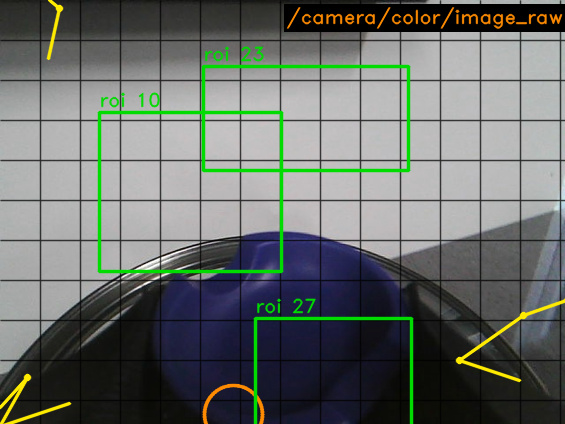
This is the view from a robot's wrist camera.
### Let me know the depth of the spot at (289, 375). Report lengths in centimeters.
10.0

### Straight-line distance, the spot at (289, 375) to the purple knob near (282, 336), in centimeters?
0.9

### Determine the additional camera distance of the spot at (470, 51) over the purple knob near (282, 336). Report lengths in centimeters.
38.0

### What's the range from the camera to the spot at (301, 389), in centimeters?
9.9

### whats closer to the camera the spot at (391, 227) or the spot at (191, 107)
spot at (191, 107)

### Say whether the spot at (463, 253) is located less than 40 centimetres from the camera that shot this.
no

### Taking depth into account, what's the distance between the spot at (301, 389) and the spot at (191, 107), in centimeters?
30.5

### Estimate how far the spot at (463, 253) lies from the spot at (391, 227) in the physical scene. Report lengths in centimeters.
11.4

